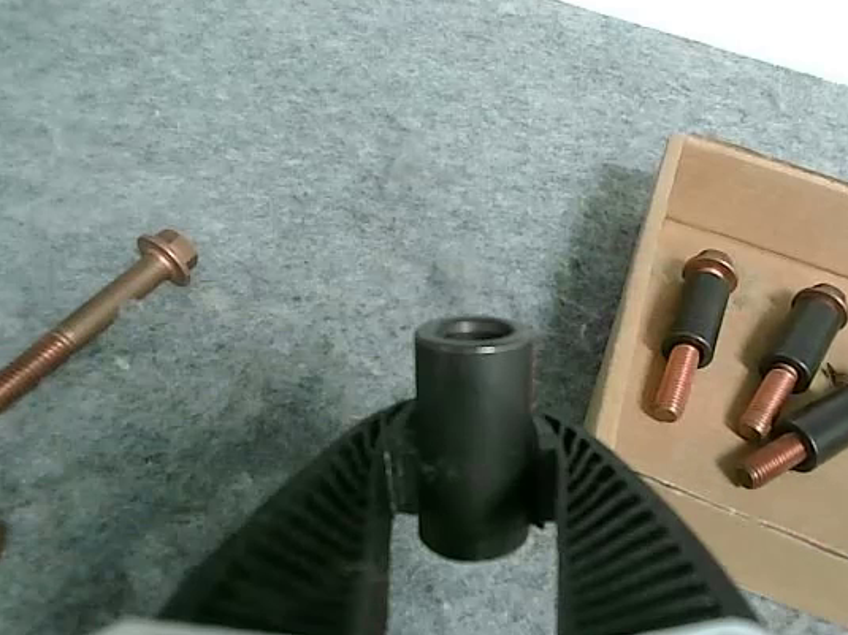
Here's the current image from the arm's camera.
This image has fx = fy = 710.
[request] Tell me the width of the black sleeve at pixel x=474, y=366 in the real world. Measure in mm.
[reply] Best guess: 22 mm.
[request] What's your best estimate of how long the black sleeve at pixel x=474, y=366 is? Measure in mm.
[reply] I'd guess 39 mm.
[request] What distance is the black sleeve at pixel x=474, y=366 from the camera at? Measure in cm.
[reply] I'd say 10.7 cm.
